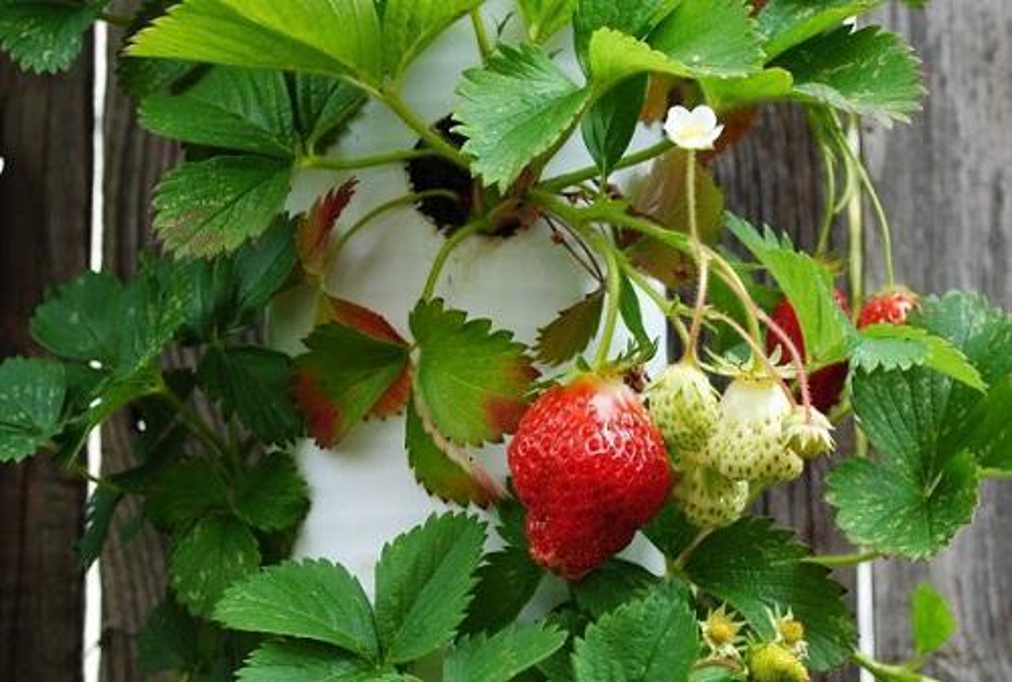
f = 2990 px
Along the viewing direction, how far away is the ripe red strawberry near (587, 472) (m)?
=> I'd say 0.662 m.
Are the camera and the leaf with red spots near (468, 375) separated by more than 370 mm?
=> Yes.
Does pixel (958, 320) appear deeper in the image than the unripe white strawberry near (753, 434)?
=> Yes.
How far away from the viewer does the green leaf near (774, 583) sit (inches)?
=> Depth: 28.2 in.
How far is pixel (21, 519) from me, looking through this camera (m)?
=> Close to 0.887 m.
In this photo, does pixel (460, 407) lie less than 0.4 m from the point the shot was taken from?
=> No.
